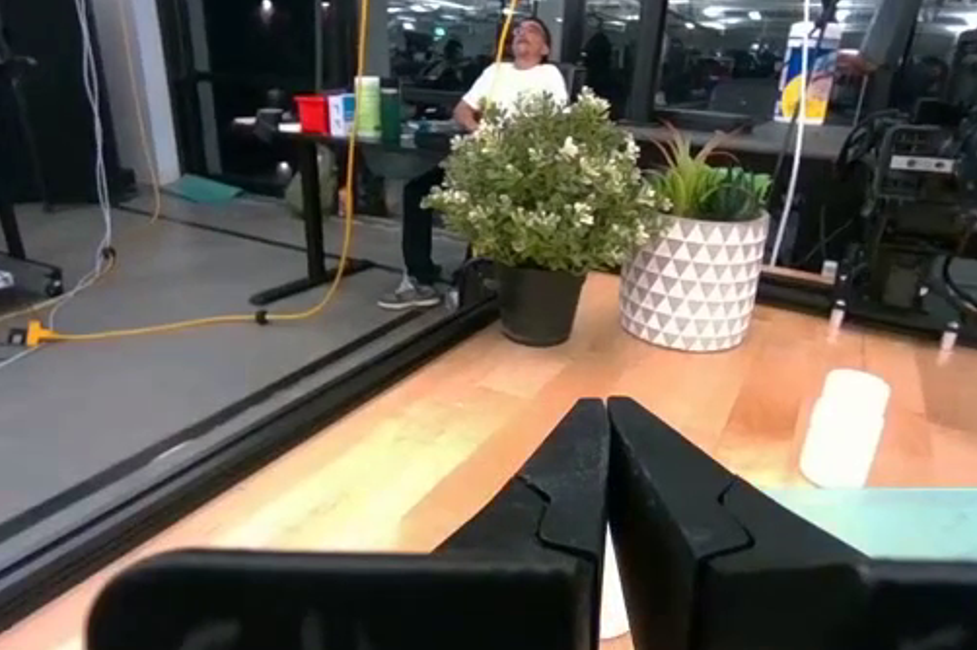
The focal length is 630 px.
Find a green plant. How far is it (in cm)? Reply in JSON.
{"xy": [553, 205], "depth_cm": 48.0}
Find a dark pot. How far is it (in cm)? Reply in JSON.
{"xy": [540, 292], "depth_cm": 53.9}
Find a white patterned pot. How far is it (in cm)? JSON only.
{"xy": [691, 273], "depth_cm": 55.2}
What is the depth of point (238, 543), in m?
0.317
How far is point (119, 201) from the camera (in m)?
4.004
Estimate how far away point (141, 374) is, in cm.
212.7
